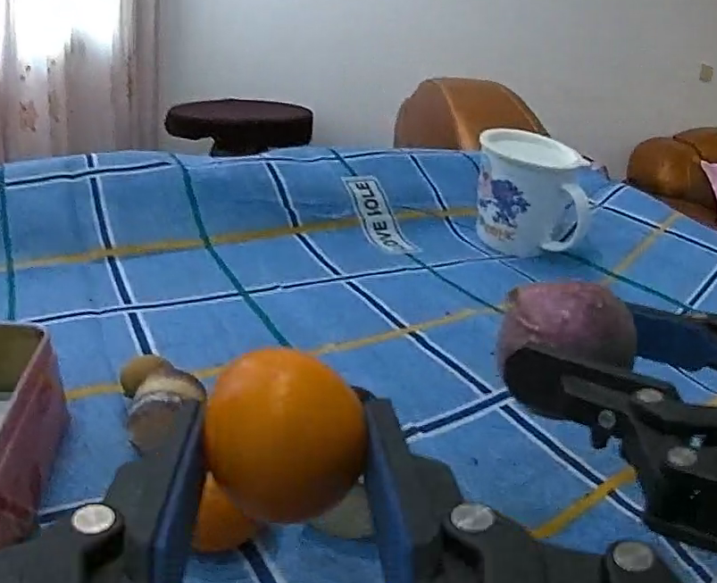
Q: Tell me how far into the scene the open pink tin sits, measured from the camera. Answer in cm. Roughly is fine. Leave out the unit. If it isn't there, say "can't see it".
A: 16
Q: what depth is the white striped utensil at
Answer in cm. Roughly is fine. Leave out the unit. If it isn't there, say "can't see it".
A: can't see it
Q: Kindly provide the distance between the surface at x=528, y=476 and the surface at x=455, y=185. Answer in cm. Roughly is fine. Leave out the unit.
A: 36
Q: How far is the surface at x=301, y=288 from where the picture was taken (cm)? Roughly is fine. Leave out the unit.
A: 38
